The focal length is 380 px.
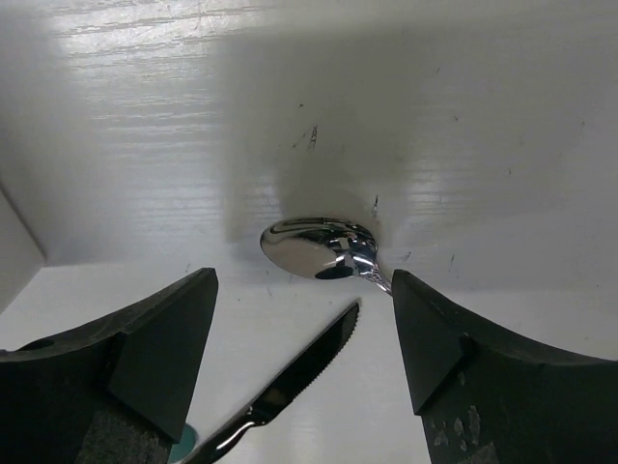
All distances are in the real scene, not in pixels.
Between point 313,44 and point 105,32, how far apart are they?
64 millimetres

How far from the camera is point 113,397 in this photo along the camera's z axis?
7.5cm

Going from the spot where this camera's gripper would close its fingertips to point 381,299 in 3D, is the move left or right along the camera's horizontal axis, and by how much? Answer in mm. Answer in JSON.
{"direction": "right", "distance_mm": 36}

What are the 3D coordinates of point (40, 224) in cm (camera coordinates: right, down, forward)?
(-11.6, -0.2, 15.7)

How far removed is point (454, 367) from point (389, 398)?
6.37 inches

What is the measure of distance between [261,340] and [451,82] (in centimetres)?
14.8

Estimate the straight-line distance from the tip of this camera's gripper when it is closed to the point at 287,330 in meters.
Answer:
0.053

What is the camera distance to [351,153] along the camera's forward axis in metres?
0.135

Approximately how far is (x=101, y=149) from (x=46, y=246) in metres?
0.061

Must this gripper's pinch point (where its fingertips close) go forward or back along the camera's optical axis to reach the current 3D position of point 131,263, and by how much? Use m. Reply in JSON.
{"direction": "forward", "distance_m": 0.019}

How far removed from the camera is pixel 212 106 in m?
0.127

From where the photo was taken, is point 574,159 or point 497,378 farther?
point 574,159

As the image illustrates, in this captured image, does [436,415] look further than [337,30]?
No

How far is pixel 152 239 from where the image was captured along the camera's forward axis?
0.160 m

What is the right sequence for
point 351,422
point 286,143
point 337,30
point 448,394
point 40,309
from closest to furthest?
point 448,394, point 337,30, point 286,143, point 40,309, point 351,422

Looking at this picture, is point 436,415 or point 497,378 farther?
point 436,415

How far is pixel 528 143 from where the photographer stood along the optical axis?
0.131 meters

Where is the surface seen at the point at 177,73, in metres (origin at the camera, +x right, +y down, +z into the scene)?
(-0.045, -0.050, 0.121)

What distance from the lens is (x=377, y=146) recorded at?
0.133 metres

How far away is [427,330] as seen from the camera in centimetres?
9.9

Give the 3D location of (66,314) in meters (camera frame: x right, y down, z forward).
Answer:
(-0.127, 0.043, 0.189)

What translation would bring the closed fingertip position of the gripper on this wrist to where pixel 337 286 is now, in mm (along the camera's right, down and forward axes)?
(15, 7, 24)

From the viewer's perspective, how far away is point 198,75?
0.121m

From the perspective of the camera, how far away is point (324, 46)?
115mm

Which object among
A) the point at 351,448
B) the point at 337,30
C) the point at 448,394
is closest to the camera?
the point at 448,394

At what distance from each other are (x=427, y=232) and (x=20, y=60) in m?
0.154

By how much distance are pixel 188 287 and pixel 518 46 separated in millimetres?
125
